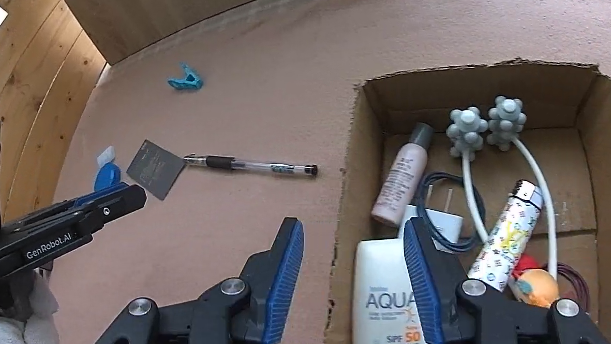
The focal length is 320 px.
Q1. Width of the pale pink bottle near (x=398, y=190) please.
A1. 2.0 centimetres

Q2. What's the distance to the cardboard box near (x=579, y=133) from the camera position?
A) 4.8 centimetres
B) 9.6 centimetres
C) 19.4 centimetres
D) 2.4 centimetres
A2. C

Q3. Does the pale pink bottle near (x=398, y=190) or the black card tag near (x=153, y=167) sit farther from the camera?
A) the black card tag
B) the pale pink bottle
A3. A

